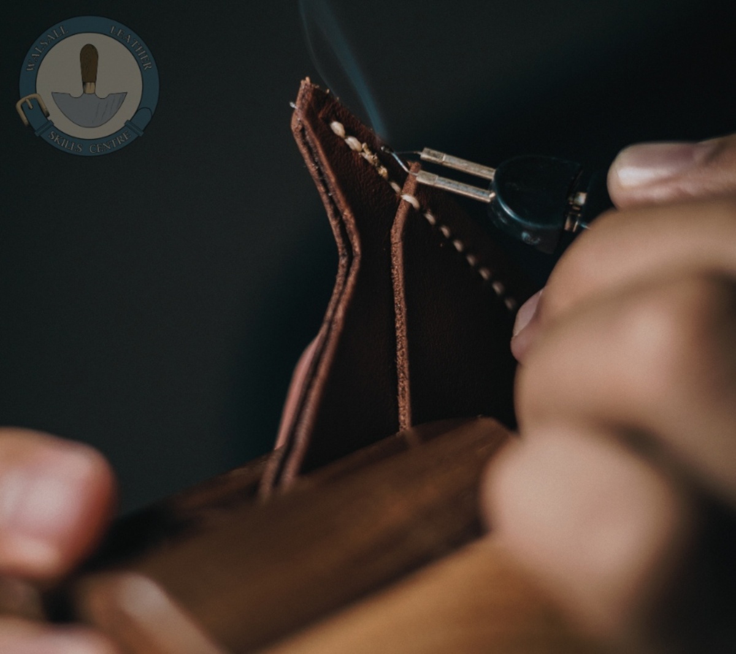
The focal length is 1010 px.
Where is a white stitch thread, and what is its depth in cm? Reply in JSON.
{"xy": [418, 208], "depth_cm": 18.6}
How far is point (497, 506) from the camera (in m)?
0.131
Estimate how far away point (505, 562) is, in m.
0.131
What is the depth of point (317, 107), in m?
0.174
